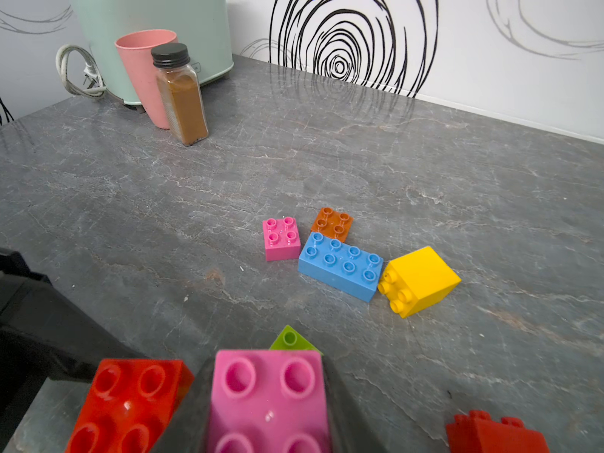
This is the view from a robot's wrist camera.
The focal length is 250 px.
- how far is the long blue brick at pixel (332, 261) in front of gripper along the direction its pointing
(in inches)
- 4.3 inches.
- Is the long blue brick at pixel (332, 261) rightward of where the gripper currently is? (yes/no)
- Yes.
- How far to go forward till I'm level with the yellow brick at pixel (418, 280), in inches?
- 3.4 inches.
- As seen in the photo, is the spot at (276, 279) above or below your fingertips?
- Above.
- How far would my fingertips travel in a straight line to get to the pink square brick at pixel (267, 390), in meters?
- 0.028 meters.
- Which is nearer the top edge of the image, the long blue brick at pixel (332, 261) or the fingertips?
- The long blue brick at pixel (332, 261).
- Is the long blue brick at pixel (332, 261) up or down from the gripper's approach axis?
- Down.
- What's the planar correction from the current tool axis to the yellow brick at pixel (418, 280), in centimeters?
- Right: 10.9 centimeters, down: 2.7 centimeters.
